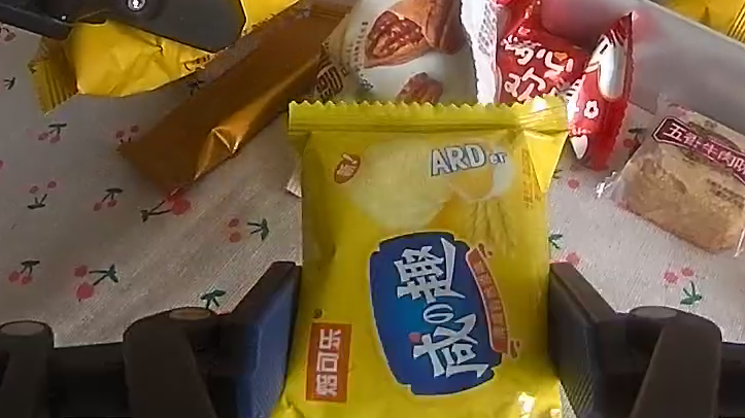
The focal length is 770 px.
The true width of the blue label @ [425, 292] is 0.7 inches.
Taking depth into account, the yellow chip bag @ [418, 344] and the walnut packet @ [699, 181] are 5.0 inches apart.
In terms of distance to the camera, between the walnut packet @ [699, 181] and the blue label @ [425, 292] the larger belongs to the walnut packet.
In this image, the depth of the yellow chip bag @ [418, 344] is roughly 4.7 inches.
